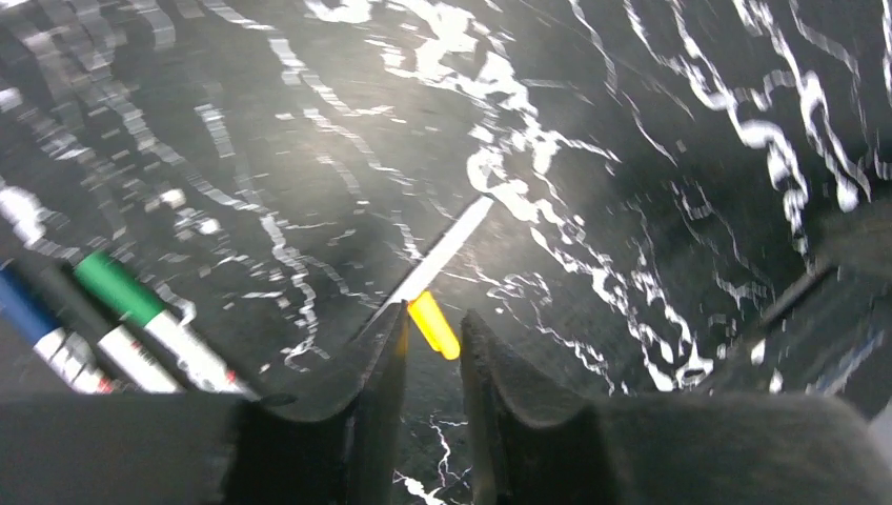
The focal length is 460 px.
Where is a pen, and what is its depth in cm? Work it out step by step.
Pixel: (23, 309)
Edges: (34, 349), (60, 325)
Span in the image = sqrt((60 - 34)**2 + (349 - 325)**2) = 35 px
Actual span ~ 1.6 cm
Distance from the camera = focal length * actual span / span in the image = 460 * 1.6 / 35 = 21.0 cm
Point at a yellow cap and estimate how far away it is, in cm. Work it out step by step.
Pixel: (425, 312)
Edges: (416, 298), (454, 358)
Span in the image = sqrt((454 - 416)**2 + (358 - 298)**2) = 71 px
Actual span ~ 4.2 cm
Distance from the camera = focal length * actual span / span in the image = 460 * 4.2 / 71 = 27.2 cm
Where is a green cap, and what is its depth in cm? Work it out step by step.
Pixel: (100, 274)
Edges: (83, 260), (152, 318)
Span in the image = sqrt((152 - 83)**2 + (318 - 260)**2) = 90 px
Actual span ~ 4.2 cm
Distance from the camera = focal length * actual span / span in the image = 460 * 4.2 / 90 = 21.5 cm
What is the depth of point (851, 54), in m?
0.288
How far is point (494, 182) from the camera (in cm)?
25.8
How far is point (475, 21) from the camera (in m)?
0.242
